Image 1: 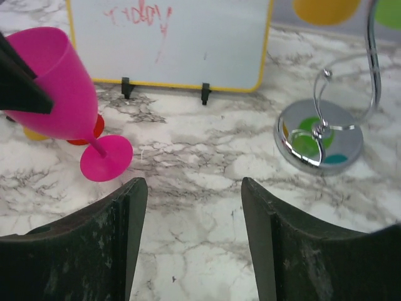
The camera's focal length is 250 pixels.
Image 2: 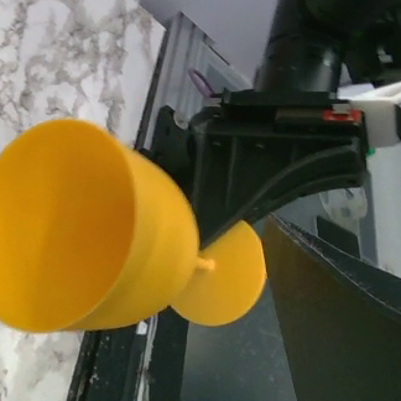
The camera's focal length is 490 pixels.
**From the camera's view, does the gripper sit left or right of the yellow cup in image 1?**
Left

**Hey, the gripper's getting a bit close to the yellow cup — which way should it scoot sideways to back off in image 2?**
Right

